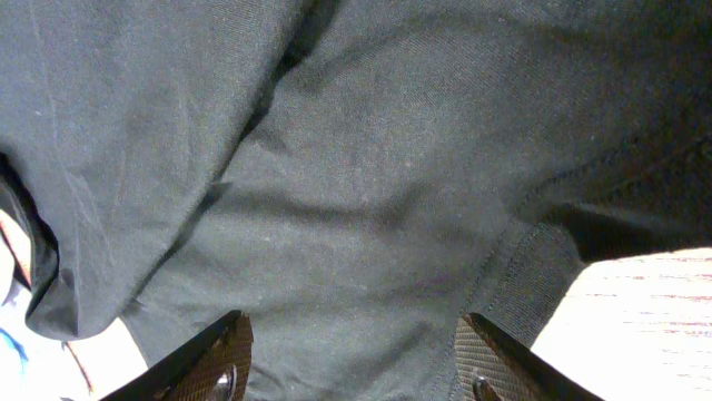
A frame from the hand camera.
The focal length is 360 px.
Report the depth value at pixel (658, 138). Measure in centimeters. Pixel (658, 138) sits about 9.8 centimeters away.
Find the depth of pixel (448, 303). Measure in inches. Roughly 6.0 inches from the viewpoint.
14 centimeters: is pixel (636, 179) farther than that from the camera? Nope.
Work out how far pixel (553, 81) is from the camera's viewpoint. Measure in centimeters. Around 10.5 centimeters.
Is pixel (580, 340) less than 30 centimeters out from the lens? Yep.
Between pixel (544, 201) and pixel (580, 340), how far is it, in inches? Roughly 2.2 inches in a straight line.
